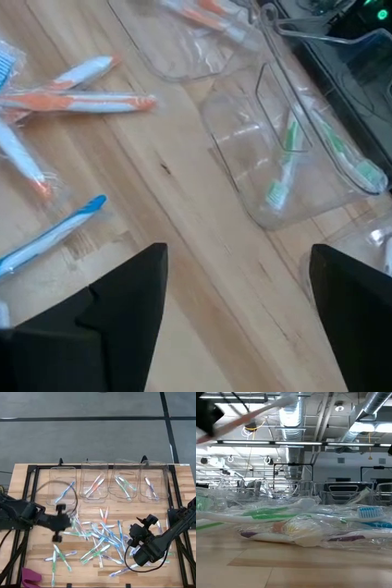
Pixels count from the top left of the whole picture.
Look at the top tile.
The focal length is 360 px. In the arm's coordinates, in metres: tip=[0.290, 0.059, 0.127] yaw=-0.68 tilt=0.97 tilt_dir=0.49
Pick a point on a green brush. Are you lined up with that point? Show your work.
Green brush: at (288, 163)
Going straight down, the gripper lands at: (104, 325)
Gap right in the picture ≈ 0.110 m
Gap up in the picture ≈ 0.123 m
Picture right, in the arm's axes = (cos(yaw), sin(yaw)) = (cos(-0.68), sin(-0.68)) = (0.778, -0.629)
Picture up, in the arm's axes = (-sin(yaw), cos(yaw)) = (0.629, 0.778)
Move = gap right × picture right + gap up × picture up = 0.110 × (0.778, -0.629) + 0.123 × (0.629, 0.778) = (0.163, 0.027) m
New position = tip + move = (0.290, 0.059) + (0.163, 0.027) = (0.453, 0.086) m
Distance to move = √(0.163² + 0.027²) = 0.165 m
Lined up (within 0.02 m)? 0.165 ≥ 0.02, so no
